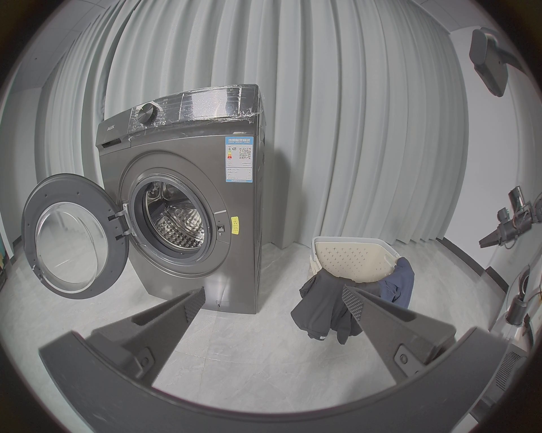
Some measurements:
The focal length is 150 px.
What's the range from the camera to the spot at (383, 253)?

22.8in.

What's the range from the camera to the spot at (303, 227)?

43.8in.

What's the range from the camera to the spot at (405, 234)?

45.0in.

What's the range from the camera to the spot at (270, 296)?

28.5in.

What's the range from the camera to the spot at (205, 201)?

15.5in.

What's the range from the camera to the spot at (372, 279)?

24.6in.

